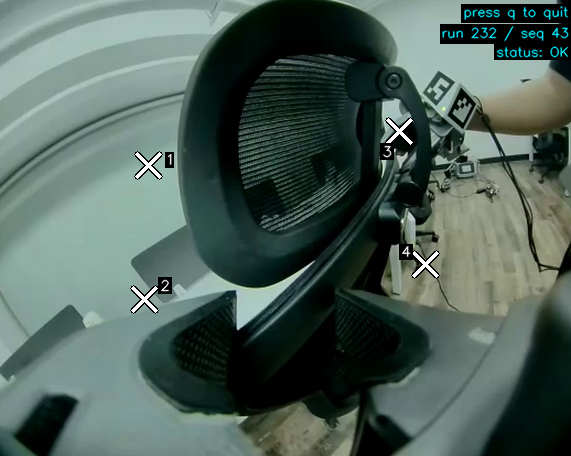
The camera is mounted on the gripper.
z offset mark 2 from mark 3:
44.0 cm
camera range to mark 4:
105.7 cm
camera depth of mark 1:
73.2 cm
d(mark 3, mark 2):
124.1 cm
